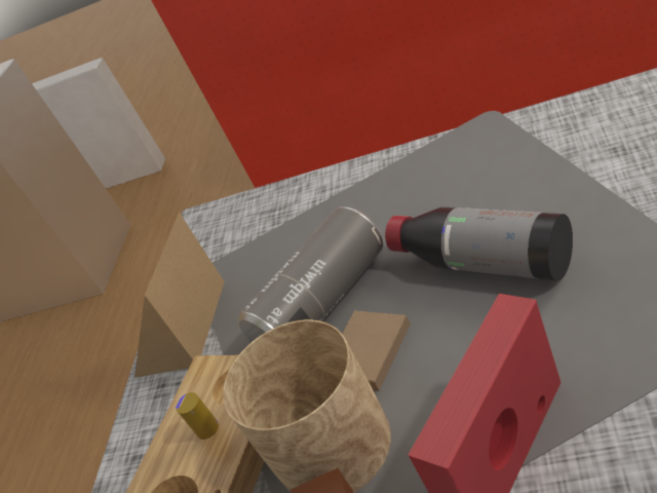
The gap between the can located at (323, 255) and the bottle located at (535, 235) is 1 cm.
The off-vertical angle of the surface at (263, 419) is 1°.
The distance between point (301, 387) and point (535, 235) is 20 cm.
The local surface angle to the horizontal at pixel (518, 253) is 61°.
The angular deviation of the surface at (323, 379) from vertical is 1°.
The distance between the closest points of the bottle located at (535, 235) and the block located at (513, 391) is 7 cm.
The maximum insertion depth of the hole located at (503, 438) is 1 cm.
